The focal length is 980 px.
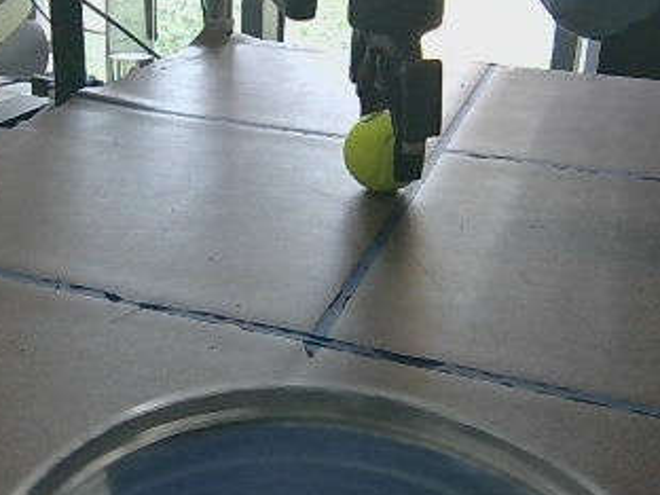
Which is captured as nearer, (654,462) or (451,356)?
(654,462)

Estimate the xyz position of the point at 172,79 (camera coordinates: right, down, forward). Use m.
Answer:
(-0.188, -0.201, 1.156)

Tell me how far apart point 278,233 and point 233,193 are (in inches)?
3.48

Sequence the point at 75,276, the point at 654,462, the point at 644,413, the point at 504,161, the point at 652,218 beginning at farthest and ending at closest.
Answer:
the point at 504,161
the point at 652,218
the point at 75,276
the point at 644,413
the point at 654,462

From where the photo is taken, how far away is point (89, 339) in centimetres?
57.7

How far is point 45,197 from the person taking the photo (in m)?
0.78

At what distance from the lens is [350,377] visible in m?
0.56

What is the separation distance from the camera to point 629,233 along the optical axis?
783mm

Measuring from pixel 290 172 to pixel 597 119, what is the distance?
39.1cm

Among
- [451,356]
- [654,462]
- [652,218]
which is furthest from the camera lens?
[652,218]

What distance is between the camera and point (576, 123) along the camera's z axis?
1.06 meters

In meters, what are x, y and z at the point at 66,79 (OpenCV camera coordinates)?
(-0.324, -0.207, 1.180)

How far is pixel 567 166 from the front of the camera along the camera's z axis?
0.93 meters

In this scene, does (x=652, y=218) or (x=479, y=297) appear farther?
(x=652, y=218)

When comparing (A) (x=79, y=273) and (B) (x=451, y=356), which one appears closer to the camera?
(B) (x=451, y=356)

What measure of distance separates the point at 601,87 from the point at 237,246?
2.187ft

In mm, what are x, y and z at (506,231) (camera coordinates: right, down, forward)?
(133, -13, 767)

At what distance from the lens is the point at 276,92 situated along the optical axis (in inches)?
44.29

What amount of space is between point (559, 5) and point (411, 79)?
0.13 meters

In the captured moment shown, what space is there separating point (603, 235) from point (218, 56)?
0.67 meters

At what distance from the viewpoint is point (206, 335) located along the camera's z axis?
59.2 centimetres

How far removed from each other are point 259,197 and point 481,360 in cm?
28.2

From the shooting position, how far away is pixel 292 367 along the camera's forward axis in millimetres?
565
